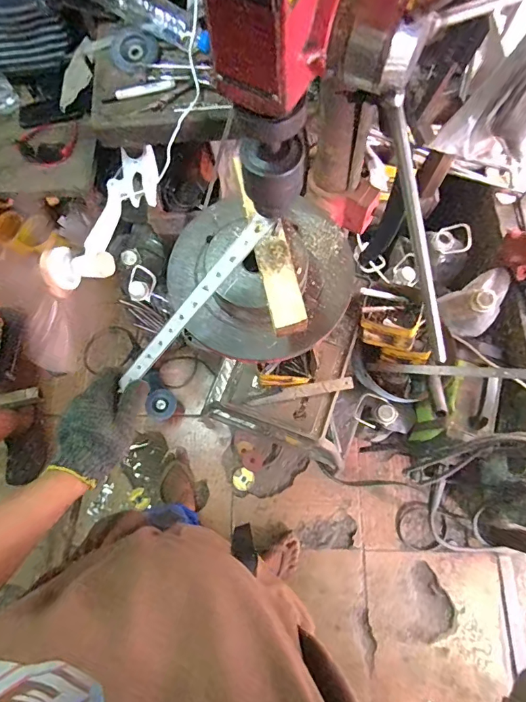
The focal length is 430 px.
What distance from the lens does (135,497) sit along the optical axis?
132.6 cm

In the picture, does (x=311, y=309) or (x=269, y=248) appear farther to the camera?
(x=311, y=309)

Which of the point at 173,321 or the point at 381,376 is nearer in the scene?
the point at 173,321

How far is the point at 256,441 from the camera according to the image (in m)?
1.379

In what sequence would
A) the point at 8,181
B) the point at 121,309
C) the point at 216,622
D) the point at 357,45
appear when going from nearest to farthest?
1. the point at 357,45
2. the point at 216,622
3. the point at 8,181
4. the point at 121,309

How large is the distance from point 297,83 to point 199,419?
1.204 m

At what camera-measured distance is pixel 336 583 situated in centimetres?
126.7

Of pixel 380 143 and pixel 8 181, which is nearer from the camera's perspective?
pixel 380 143

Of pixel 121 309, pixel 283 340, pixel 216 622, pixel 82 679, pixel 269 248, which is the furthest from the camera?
pixel 121 309

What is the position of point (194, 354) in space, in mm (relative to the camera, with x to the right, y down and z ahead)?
(-232, 12, 1454)

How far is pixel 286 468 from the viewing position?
1355 mm

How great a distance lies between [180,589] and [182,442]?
107.4cm

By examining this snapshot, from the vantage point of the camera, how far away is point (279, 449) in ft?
4.517

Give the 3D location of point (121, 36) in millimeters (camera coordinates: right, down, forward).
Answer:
(-269, -599, 818)

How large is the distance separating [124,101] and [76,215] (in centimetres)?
50.9

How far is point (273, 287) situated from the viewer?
0.479m

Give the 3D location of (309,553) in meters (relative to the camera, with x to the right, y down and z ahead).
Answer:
(0.140, 0.606, 1.285)

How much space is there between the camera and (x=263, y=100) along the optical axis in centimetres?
27.8

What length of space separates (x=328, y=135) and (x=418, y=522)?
1148 millimetres

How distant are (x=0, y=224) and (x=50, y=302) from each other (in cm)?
65.7

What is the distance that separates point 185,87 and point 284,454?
3.347 ft

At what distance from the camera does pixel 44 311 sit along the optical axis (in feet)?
2.826

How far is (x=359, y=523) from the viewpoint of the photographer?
51.56 inches
